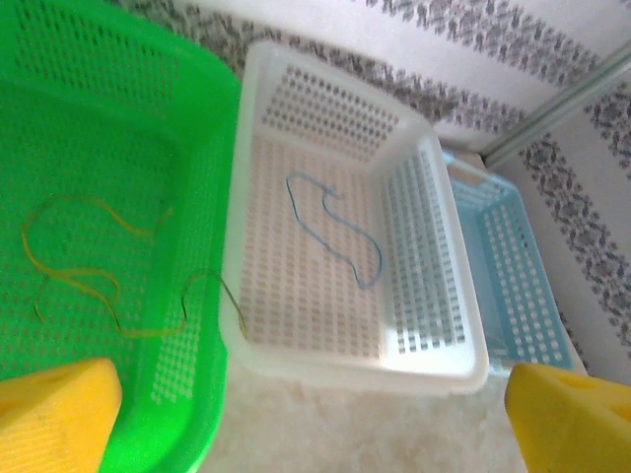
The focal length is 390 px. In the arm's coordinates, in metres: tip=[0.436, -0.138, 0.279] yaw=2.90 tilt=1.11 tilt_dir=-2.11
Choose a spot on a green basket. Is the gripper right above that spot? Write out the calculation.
Green basket: pixel (99, 118)
Spot straight below the gripper: (137, 446)
Gap right in the picture ≈ -0.101 m
Gap up in the picture ≈ 0.284 m
Picture right, in the arm's axes = (cos(yaw), sin(yaw)) = (cos(2.90), sin(2.90)) = (-0.971, 0.239)
Picture up, in the arm's axes = (-sin(yaw), cos(yaw)) = (-0.239, -0.971)
Move = gap right × picture right + gap up × picture up = -0.101 × (-0.971, 0.239) + 0.284 × (-0.239, -0.971) = (0.030, -0.300) m
Goal = tip + move = (0.436, -0.138) + (0.030, -0.300) = (0.466, -0.438) m
Length of the move = √(0.030² + (-0.300)²) = 0.301 m
Lined up (within 0.02 m)? 0.301 ≥ 0.02, so no
